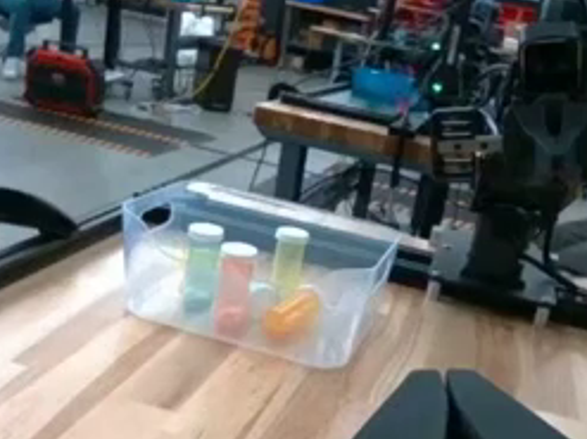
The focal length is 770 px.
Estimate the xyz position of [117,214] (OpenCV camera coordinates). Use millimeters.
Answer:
(-166, -3, 767)

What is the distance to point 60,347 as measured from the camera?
0.544 meters

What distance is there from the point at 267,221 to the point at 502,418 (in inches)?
28.71

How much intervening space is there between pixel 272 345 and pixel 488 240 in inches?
11.30

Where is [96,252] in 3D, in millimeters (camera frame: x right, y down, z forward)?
(-175, 32, 720)

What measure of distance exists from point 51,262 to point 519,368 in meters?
0.405

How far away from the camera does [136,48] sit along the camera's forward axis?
567.9 cm

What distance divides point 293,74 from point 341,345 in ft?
15.354

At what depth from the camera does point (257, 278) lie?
2.031 feet

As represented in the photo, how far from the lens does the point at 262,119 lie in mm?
1874

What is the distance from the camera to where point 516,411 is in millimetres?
87

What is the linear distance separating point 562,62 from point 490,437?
60.3cm

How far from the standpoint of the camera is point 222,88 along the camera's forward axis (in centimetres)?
523.2

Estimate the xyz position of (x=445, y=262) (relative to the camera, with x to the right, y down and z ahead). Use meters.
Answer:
(0.161, 0.045, 0.794)

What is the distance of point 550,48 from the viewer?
24.84 inches

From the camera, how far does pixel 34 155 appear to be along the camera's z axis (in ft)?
13.947

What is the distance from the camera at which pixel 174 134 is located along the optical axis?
5189 millimetres
